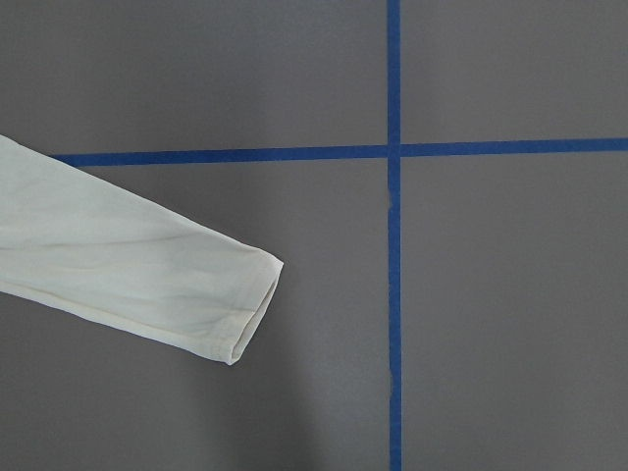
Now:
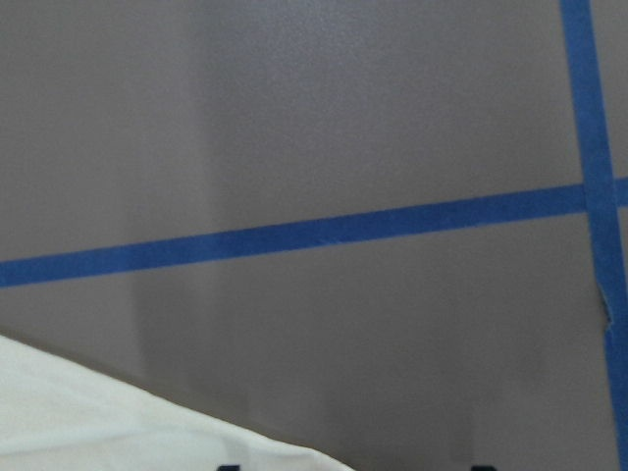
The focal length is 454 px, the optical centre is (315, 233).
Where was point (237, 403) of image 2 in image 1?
[228, 228]
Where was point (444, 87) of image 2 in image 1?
[334, 94]
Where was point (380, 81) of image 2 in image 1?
[306, 88]
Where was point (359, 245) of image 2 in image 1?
[289, 162]
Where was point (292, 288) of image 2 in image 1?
[257, 179]
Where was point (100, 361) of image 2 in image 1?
[164, 204]
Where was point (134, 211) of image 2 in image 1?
[186, 135]
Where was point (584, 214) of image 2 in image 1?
[387, 158]
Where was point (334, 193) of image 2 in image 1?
[280, 137]
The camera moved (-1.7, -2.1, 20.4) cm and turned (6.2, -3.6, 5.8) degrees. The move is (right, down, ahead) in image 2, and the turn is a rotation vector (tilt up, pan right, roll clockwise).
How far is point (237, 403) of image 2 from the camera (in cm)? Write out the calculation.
Same point in image 1: (228, 228)
Lens distortion: small
With the camera's turn undone = (228, 228) rotated by (-6.2, 3.6, -5.8) degrees = (259, 284)
Parallax in y = 284 − 403 = -119 px
Pixels from centre = 284 − 233 = 51 px
Depth = (focal length × move down − pixels from centre × move ahead) ÷ parallax = (454 × (-2.1) − 51 × 20.4) ÷ (-119) = (-953.4 − 1040.4) ÷ (-119) = -1993.8 ÷ (-119) = 16.8 cm
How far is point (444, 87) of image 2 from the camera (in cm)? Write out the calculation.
Same point in image 1: (334, 94)
Lens distortion: small
With the camera's turn undone = (334, 94) rotated by (-6.2, 3.6, -5.8) degrees = (350, 143)
Parallax in x = 350 − 444 = -94 px
Pixels from centre = 350 − 315 = 35 px
Depth = (focal length × move right − pixels from centre × move ahead) ÷ parallax = (454 × (-1.7) − 35 × 20.4) ÷ (-94) = (-771.8 − 714) ÷ (-94) = -1485.8 ÷ (-94) = 15.8 cm
